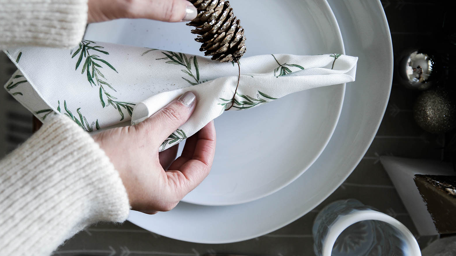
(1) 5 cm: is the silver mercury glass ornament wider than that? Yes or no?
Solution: no
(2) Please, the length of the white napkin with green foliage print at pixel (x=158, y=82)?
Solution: ~29.9 cm
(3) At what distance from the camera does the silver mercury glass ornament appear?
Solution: ~38.5 cm
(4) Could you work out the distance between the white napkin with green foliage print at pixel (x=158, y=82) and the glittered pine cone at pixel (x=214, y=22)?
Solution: ~7.0 cm
